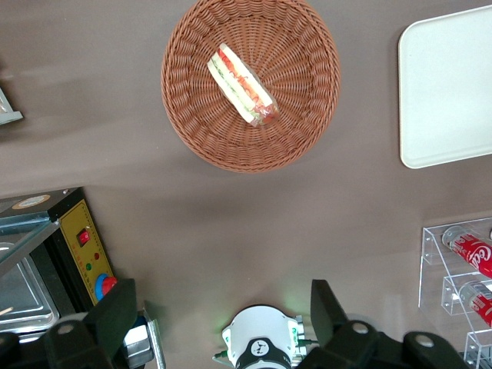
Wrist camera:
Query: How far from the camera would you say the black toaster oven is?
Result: roughly 51.0 cm
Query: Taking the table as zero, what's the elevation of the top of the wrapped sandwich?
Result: roughly 13.0 cm
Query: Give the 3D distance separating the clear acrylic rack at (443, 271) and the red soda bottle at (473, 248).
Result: roughly 14.4 cm
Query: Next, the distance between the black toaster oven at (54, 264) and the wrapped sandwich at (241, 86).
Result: roughly 43.6 cm
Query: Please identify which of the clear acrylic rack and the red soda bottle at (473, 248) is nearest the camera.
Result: the red soda bottle
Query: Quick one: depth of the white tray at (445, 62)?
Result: roughly 53.4 cm
